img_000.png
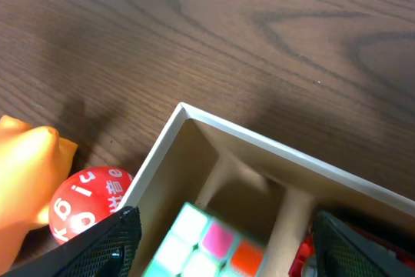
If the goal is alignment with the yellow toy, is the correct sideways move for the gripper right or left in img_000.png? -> Left
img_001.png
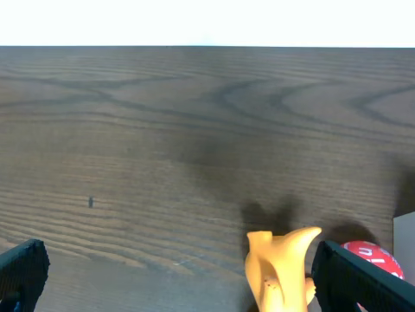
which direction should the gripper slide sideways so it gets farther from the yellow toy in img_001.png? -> Left
